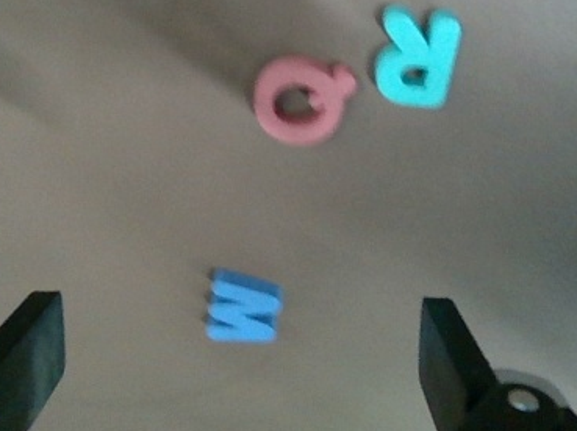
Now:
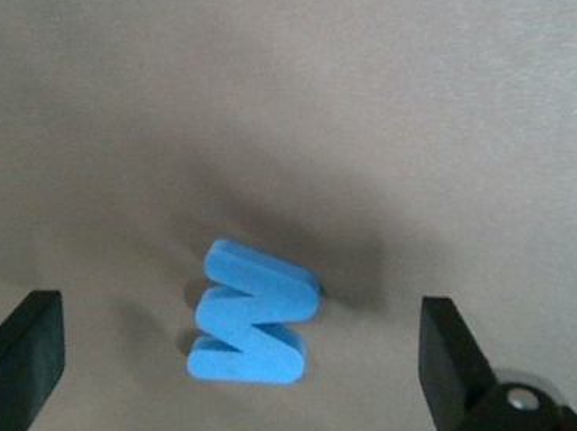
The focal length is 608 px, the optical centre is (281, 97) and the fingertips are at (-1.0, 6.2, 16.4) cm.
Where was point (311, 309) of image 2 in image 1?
[279, 308]
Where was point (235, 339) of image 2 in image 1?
[233, 322]
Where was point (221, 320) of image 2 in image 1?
[223, 313]
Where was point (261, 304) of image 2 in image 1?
[248, 306]
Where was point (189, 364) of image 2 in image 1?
[206, 332]
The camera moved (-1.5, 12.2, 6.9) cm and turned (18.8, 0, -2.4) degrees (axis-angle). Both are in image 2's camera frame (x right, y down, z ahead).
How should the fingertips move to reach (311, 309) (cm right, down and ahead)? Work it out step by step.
Same point in image 1: (279, 308)
Lens distortion: small
Corrected for the turn = (279, 308) rotated by (-18.8, 0, 2.4) degrees = (263, 571)
Disparity in y = 571 − 309 = 262 px
Pixels from centre = 571 − 97 = 474 px
Depth = (focal length × move down − pixels from centre × move ahead) / disparity = (608 × 12.2 − 474 × 6.9) / 262 = (7417.6 − 3270.6) / 262 = 4147 / 262 = 15.8 cm
Right of the camera = (x − centre x) × depth / focal length = (311 − 281) × 15.8 / 608 = 0.8 cm
Down from the camera = (y − centre y) × depth / focal length = (309 − 97) × 15.8 / 608 = 5.5 cm
Offset = (right, down, depth) − fingertips = (0.8, 5.5, 15.8) − (-1.0, 6.2, 16.4) = (1.8, -0.7, -0.6) cm
If I closed now, would that point be between the fingertips? yes
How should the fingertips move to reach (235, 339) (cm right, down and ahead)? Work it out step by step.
Same point in image 1: (233, 322)
Lens distortion: small
Corrected for the turn = (233, 322) rotated by (-18.8, 0, 2.4) degrees = (207, 588)
Disparity in y = 588 − 339 = 249 px
Pixels from centre = 588 − 97 = 491 px
Depth = (focal length × move down − pixels from centre × move ahead) / disparity = (608 × 12.2 − 491 × 6.9) / 249 = (7417.6 − 3387.9) / 249 = 4029.7 / 249 = 16.2 cm
Right of the camera = (x − centre x) × depth / focal length = (235 − 281) × 16.2 / 608 = -1.2 cm
Down from the camera = (y − centre y) × depth / focal length = (339 − 97) × 16.2 / 608 = 6.4 cm
Offset = (right, down, depth) − fingertips = (-1.2, 6.4, 16.2) − (-1.0, 6.2, 16.4) = (-0.2, 0.2, -0.2) cm
If I closed now, would that point be between the fingertips? yes
